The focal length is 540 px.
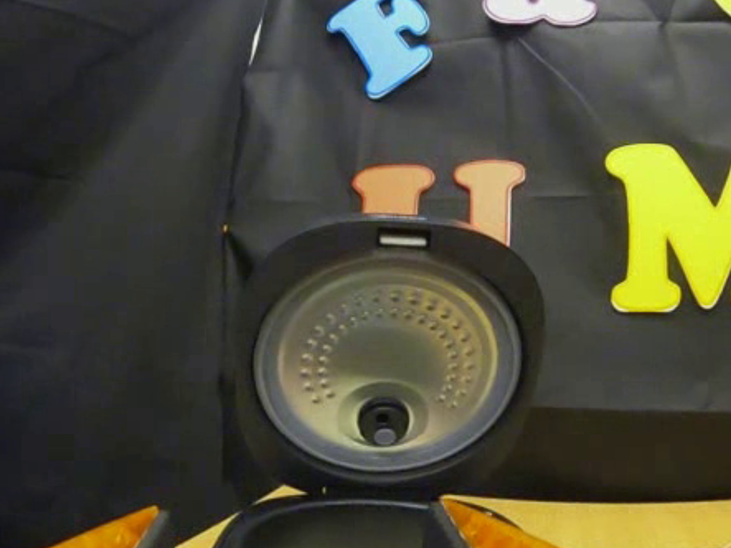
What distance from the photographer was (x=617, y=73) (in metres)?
0.767

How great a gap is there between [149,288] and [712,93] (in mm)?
1076

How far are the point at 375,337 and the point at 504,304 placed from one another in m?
0.094

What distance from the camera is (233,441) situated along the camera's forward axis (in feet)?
3.289

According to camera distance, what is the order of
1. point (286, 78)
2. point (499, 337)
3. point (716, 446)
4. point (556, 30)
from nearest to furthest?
1. point (499, 337)
2. point (716, 446)
3. point (556, 30)
4. point (286, 78)

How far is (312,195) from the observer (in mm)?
1017

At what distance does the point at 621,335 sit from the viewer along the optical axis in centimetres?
72.7

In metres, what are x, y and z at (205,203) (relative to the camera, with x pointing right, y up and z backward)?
(-0.326, 0.166, -1.033)

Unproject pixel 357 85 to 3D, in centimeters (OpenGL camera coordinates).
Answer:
(-1.0, 45.4, -104.5)

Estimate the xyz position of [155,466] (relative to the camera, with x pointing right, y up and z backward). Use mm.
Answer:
(-404, -429, -904)

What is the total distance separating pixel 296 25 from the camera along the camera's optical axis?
1138 mm

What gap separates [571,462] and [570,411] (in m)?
0.098

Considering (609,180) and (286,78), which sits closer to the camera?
(609,180)

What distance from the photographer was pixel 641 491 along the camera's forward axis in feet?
2.246

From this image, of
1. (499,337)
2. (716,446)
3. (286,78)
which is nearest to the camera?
(499,337)

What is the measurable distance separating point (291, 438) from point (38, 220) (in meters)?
0.689

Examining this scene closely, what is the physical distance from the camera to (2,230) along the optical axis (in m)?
0.720

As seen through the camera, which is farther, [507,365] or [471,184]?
[471,184]

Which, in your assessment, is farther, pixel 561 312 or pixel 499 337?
pixel 561 312

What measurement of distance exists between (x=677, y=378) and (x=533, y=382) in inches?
18.49

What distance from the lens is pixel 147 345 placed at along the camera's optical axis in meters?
0.918

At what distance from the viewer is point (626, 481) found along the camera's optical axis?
69.6cm

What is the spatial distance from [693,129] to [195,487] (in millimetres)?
1199
